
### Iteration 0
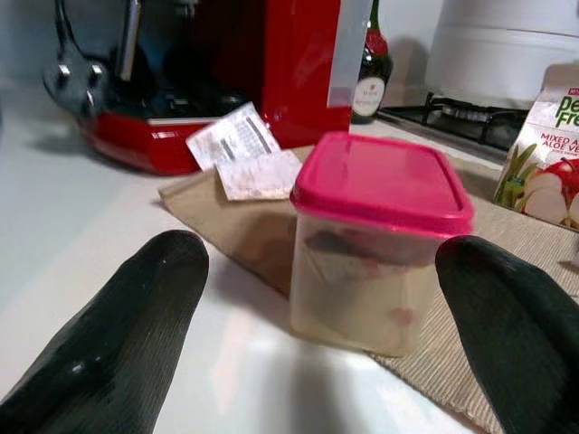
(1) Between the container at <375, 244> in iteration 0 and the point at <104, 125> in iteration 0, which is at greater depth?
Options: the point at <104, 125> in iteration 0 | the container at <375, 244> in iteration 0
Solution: the point at <104, 125> in iteration 0

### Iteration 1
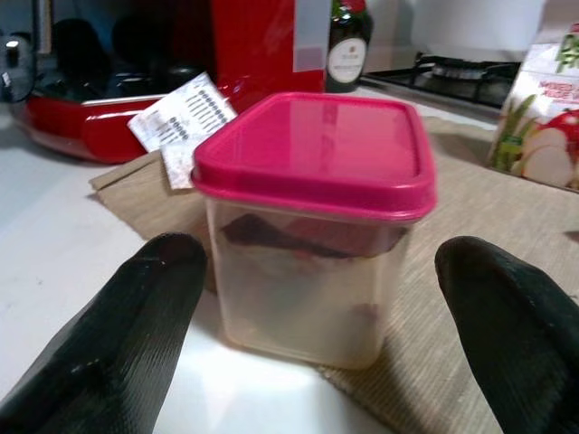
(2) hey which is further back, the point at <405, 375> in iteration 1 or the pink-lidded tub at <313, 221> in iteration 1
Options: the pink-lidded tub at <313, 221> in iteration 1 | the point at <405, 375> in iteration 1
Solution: the point at <405, 375> in iteration 1

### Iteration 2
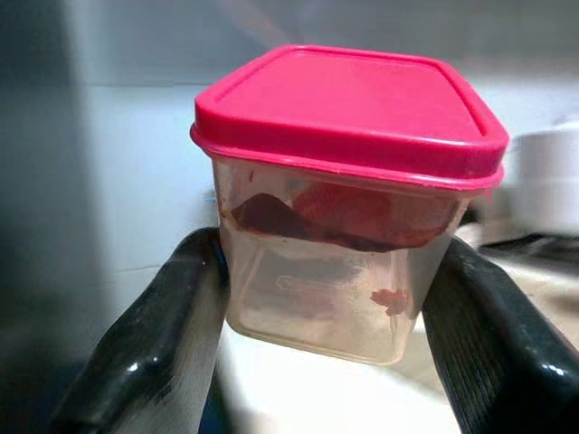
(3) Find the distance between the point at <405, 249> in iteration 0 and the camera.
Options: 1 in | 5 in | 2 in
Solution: 5 in
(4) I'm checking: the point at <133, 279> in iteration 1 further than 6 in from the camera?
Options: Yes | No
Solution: No

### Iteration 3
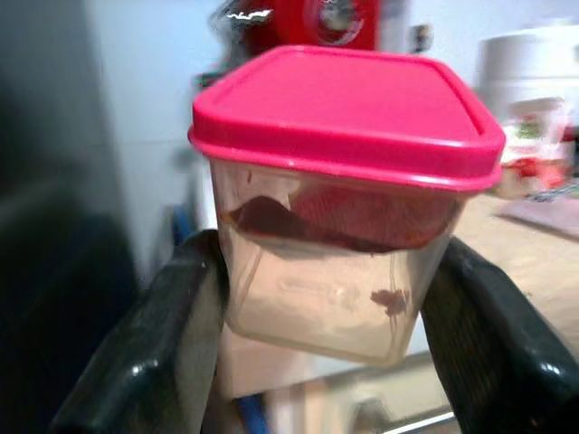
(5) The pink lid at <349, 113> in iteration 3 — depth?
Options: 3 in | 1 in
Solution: 3 in
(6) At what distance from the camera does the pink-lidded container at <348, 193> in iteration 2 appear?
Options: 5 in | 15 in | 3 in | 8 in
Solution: 3 in
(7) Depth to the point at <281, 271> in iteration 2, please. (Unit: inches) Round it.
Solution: 4 in.
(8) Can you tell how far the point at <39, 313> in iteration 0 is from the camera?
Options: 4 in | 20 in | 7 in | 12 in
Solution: 7 in
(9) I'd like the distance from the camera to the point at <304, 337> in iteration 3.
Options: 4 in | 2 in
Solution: 4 in
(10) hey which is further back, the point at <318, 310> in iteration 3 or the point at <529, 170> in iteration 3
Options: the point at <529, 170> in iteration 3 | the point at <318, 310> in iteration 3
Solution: the point at <529, 170> in iteration 3
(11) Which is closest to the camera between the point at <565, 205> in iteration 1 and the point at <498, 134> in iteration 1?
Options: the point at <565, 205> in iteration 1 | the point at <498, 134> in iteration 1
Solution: the point at <565, 205> in iteration 1
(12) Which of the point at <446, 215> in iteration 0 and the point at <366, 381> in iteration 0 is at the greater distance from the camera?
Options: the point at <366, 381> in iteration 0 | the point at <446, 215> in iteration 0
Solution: the point at <366, 381> in iteration 0
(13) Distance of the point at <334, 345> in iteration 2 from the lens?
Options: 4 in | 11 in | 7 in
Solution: 4 in
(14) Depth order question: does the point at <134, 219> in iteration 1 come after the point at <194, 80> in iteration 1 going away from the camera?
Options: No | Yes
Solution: No
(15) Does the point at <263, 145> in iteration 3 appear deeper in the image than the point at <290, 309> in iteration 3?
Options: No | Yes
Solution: No
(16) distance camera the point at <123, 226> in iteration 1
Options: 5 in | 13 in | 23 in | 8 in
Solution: 8 in
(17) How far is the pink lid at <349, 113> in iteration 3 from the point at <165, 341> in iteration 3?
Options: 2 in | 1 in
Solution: 2 in
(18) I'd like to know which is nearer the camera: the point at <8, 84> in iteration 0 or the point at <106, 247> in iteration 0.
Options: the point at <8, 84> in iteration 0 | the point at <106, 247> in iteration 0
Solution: the point at <106, 247> in iteration 0
